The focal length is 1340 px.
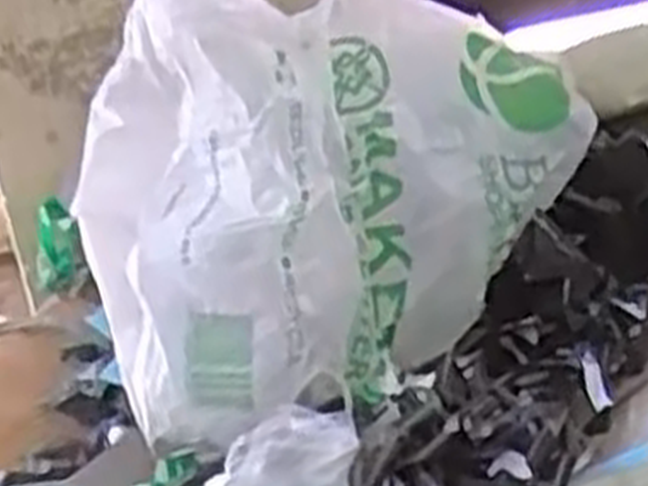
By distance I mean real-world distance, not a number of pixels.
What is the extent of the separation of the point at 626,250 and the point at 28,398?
0.427 m

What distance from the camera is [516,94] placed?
2.569ft

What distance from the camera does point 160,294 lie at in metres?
0.746

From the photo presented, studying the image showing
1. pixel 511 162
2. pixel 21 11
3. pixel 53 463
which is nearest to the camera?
pixel 511 162

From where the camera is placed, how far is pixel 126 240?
30.00 inches

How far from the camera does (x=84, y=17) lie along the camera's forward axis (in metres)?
0.998

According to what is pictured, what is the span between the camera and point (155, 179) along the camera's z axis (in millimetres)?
763

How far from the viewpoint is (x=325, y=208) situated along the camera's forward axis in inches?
28.61

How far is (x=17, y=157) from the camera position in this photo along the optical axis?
42.42 inches

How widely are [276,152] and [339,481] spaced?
18.2 centimetres

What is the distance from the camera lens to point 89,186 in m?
0.775

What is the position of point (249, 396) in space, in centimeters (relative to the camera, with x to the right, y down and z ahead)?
(-4.0, 8.3, 72.4)

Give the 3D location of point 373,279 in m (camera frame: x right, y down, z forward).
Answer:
(0.028, 0.021, 0.759)

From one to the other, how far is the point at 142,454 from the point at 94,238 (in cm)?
12.7

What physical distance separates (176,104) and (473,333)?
0.214 meters

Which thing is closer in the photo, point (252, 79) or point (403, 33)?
point (252, 79)

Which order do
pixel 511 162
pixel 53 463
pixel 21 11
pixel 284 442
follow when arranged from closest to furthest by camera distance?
1. pixel 284 442
2. pixel 511 162
3. pixel 53 463
4. pixel 21 11

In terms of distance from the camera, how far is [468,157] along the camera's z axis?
2.490ft

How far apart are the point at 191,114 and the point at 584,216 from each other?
0.792 feet

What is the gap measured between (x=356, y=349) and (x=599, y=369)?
0.441 ft

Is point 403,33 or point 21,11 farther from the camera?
point 21,11

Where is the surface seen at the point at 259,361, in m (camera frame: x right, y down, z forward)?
(-0.035, 0.063, 0.722)
